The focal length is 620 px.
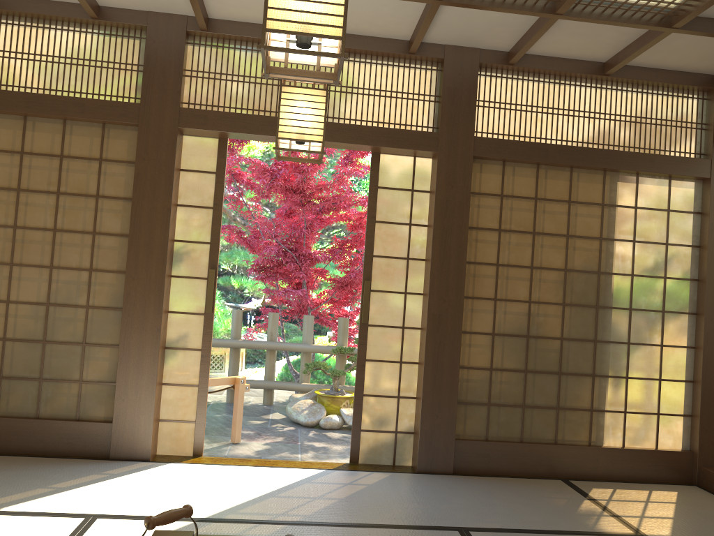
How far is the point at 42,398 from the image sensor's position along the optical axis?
13.5ft

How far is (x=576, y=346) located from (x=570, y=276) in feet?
1.66

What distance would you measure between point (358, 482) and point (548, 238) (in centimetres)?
217

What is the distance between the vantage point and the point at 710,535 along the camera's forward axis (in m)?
3.41

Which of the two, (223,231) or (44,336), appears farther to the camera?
(223,231)

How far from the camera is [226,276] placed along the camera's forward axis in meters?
10.3

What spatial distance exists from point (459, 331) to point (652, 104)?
225cm

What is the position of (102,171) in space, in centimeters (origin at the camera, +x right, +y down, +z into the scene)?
(-172, -66, 419)

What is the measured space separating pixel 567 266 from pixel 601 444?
131 cm

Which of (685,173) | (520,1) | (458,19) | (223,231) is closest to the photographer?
(520,1)

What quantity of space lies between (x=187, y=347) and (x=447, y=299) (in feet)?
6.06

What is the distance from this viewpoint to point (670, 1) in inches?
140

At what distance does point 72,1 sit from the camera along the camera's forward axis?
13.5ft

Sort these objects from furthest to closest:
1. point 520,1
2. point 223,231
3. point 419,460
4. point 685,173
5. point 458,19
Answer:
point 223,231 > point 685,173 > point 419,460 > point 458,19 > point 520,1

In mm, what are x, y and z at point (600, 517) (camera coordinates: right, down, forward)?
(1411, 1443, 3579)

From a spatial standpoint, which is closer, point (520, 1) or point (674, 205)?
point (520, 1)

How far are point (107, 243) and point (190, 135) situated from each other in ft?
3.10

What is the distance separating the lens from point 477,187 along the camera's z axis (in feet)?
14.6

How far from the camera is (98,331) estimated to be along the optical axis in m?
4.16

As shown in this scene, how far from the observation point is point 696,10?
3453mm

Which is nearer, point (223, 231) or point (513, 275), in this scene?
point (513, 275)

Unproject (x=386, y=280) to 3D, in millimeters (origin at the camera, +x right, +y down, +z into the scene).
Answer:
(214, 93, 4474)

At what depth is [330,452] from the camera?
5027 mm
